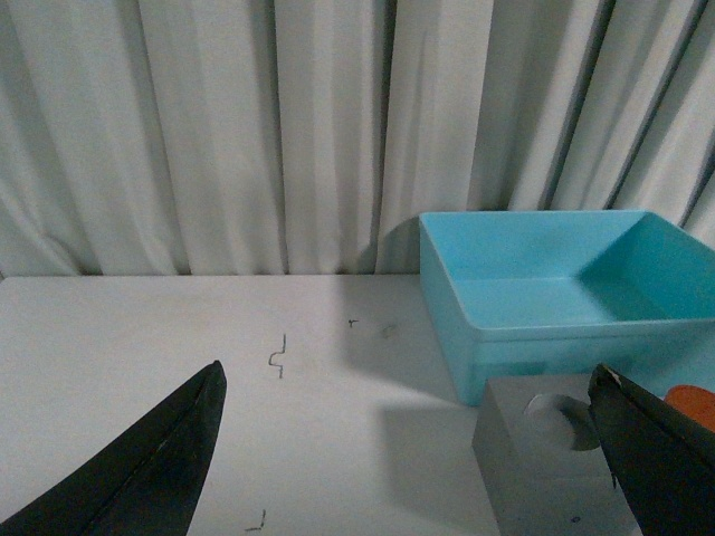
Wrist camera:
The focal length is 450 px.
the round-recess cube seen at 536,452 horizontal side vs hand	right
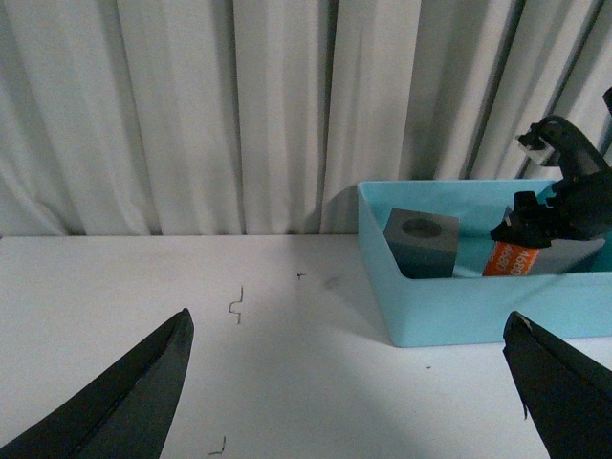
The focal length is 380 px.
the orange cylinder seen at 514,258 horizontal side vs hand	right
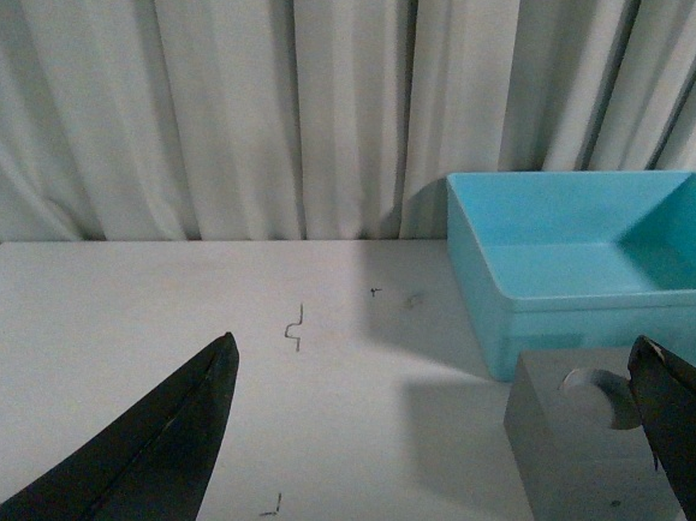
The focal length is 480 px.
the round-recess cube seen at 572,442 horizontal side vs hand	right
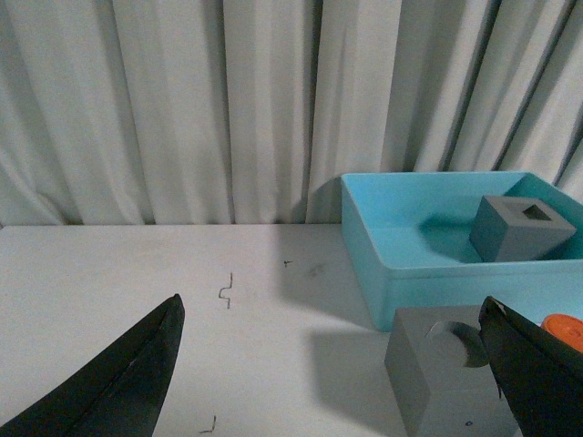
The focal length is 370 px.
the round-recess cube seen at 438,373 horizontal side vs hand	right
